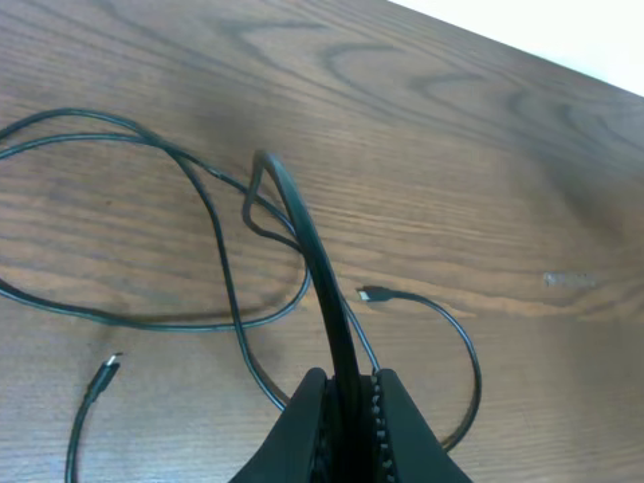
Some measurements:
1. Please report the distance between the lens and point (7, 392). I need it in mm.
272 mm
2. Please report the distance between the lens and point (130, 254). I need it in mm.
317 mm
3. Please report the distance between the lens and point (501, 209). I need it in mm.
461 mm
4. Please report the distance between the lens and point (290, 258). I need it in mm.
359 mm
